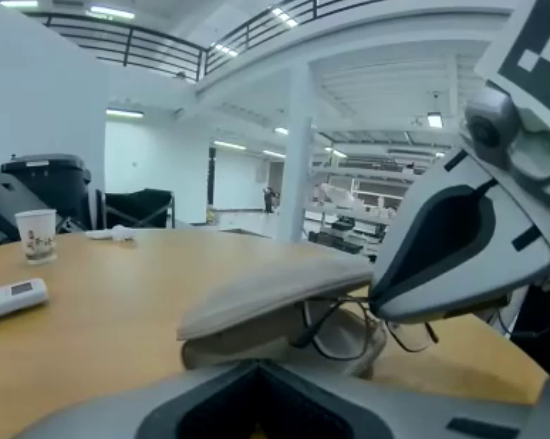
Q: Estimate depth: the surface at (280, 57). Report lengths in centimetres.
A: 234.2 centimetres
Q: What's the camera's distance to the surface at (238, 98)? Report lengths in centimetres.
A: 377.7 centimetres
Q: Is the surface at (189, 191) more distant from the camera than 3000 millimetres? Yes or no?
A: yes
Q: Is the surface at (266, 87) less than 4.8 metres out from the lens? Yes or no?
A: yes
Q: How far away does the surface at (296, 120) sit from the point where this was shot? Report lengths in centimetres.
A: 228.3 centimetres
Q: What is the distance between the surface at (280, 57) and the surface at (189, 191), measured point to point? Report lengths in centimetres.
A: 358.0 centimetres
